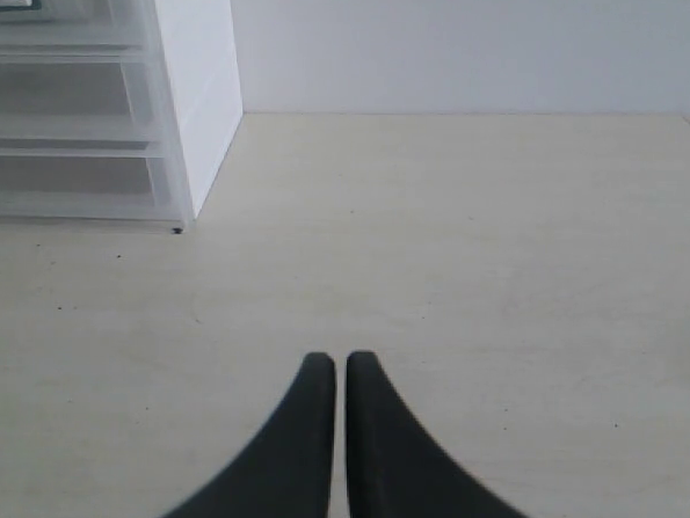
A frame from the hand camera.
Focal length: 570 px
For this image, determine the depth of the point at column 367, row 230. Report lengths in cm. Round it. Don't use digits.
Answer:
Forty-eight centimetres
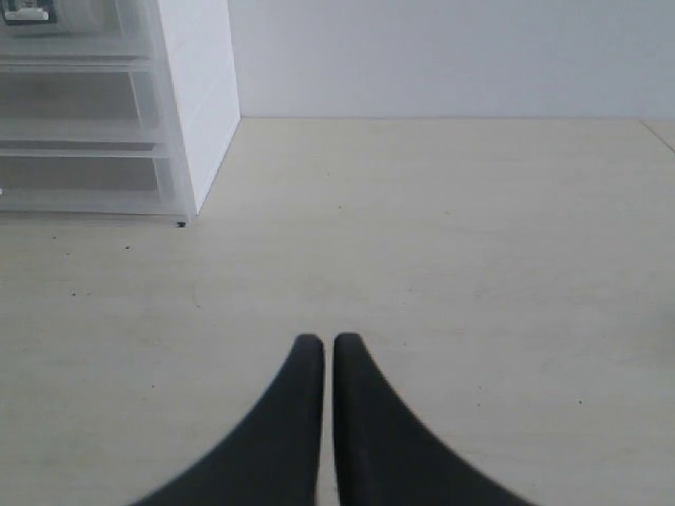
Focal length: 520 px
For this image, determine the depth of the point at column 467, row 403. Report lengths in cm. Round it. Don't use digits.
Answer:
Thirty-two centimetres
